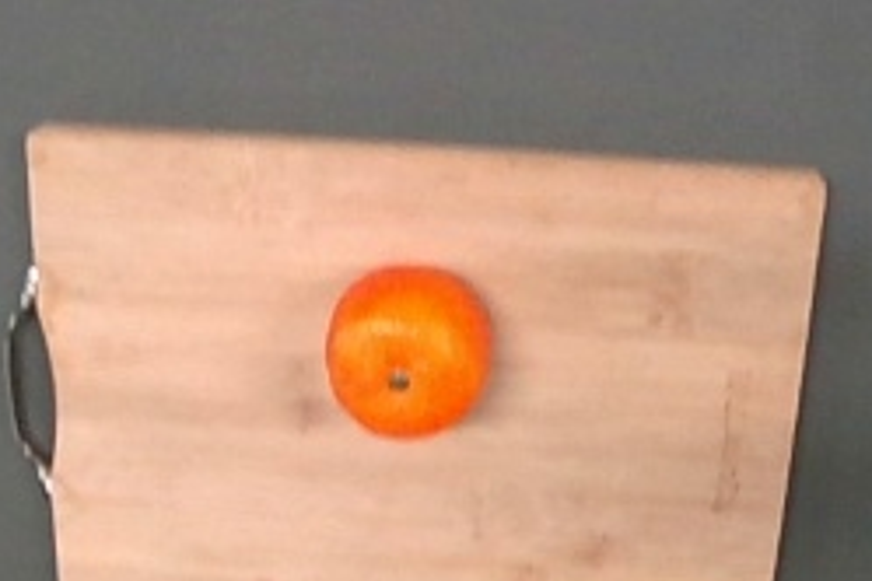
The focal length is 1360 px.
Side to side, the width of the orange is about 65 millimetres.
